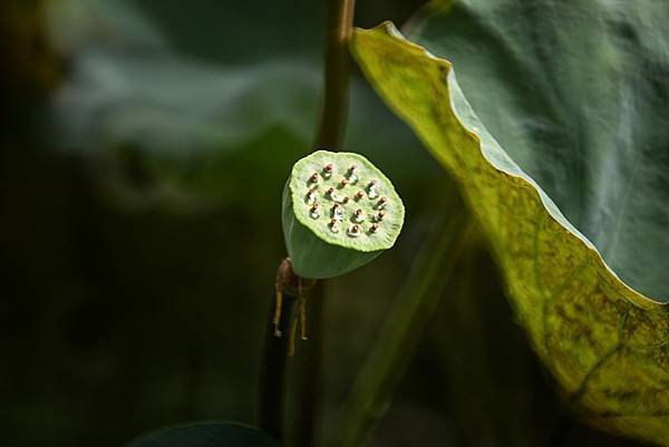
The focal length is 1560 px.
**Not the length, the width: how wide is the green stem at (278, 353) in inches? Number only.**
0.5

**the lotus seed pod at (338, 214) broader than 4 inches**
No.

